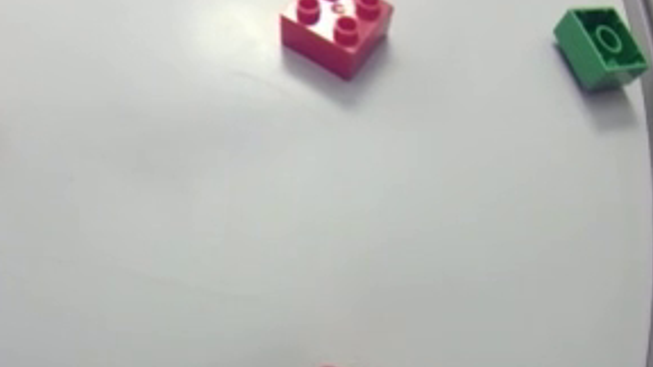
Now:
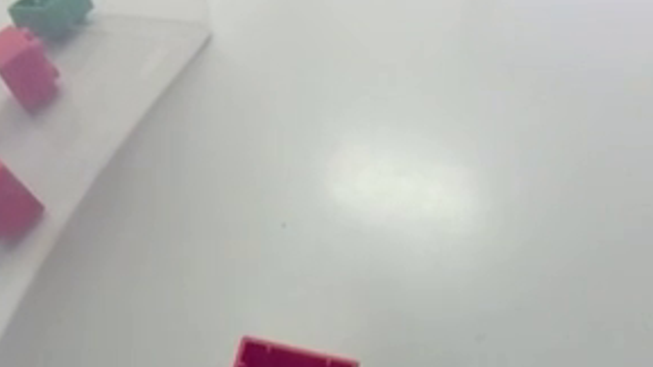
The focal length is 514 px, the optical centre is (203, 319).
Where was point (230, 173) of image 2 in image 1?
out of view
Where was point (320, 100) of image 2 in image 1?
out of view
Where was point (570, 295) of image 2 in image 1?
[145, 18]
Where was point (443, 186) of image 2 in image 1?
out of view
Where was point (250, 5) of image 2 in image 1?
out of view
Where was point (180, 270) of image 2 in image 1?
out of view
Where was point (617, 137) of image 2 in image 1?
out of view
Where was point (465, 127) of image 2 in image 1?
out of view
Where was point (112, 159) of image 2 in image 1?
out of view
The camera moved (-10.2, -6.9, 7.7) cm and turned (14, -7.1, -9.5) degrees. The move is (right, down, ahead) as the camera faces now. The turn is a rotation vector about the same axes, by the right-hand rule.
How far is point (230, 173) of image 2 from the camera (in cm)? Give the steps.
Match in image 1: out of view, so can't triangulate
Depth ≈ 18.3 cm
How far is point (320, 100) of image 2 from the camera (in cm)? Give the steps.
Match in image 1: out of view, so can't triangulate
Depth ≈ 18.7 cm
